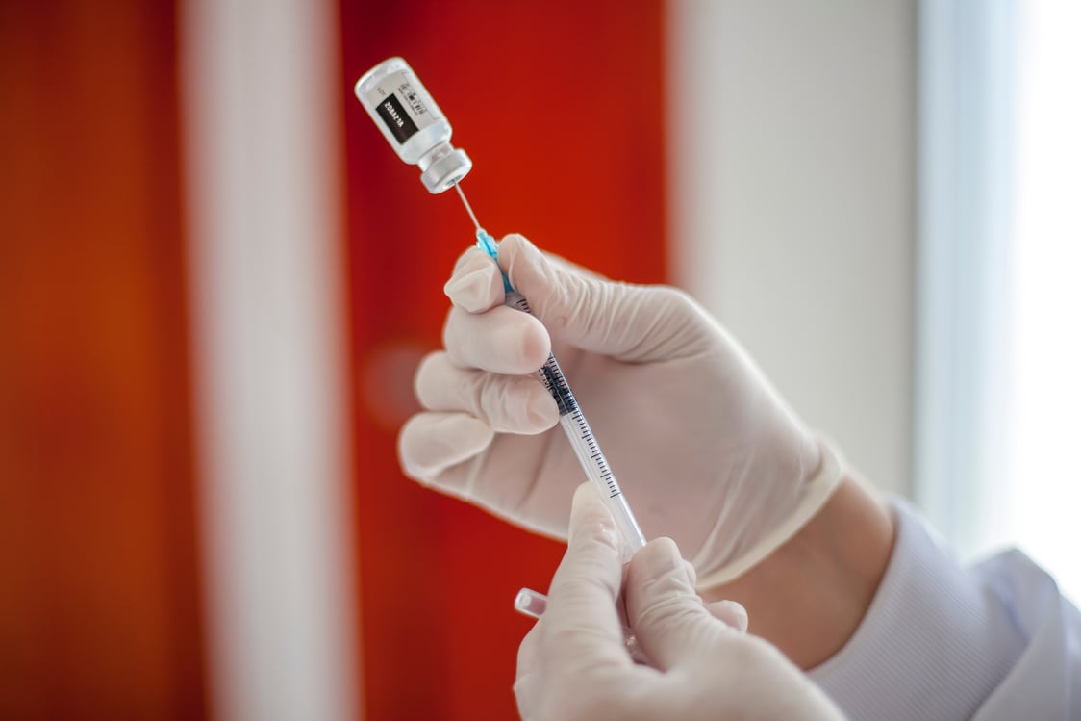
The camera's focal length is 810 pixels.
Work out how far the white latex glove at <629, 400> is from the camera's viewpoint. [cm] In camera coordinates, the white latex glove at <629, 400> has a depth of 25.0 centimetres.
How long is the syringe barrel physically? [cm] Measured end to end, the syringe barrel is approximately 7.5 centimetres.
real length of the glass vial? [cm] Along its longest axis, the glass vial measures 3.4 centimetres.
